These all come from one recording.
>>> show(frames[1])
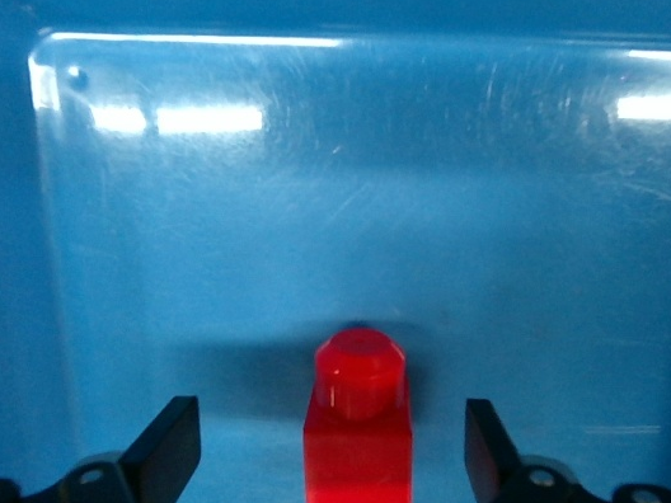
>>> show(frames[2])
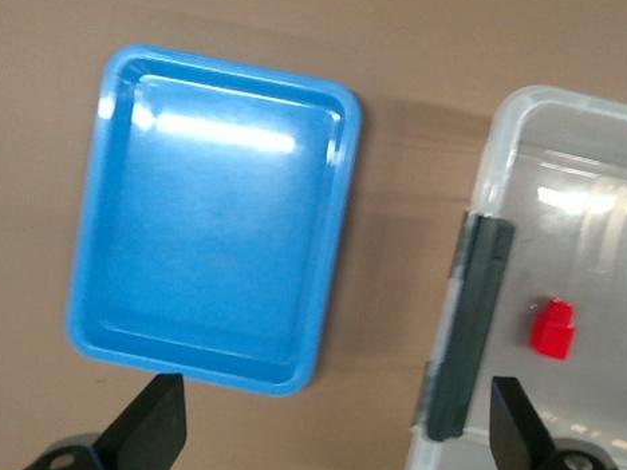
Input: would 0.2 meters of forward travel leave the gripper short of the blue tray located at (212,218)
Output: Yes.
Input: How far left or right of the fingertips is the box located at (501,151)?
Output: The side-to-side move that centers the gripper on the box located at (501,151) is 0.107 meters to the right.
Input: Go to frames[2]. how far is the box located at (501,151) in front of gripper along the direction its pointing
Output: The approach depth from the fingertips to the box located at (501,151) is about 0.227 meters.
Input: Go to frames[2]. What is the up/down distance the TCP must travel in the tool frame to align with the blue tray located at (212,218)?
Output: In the end effector frame, the vertical misalignment between the approach axis and the blue tray located at (212,218) is 0.019 meters up.
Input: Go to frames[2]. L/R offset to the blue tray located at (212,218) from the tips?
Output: The arm's lateral step to align the jaws with the blue tray located at (212,218) is 0.160 meters to the left.
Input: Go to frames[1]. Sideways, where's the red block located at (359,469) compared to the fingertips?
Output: Relative to the jaws, the side-to-side position of the red block located at (359,469) is 0.009 meters to the right.
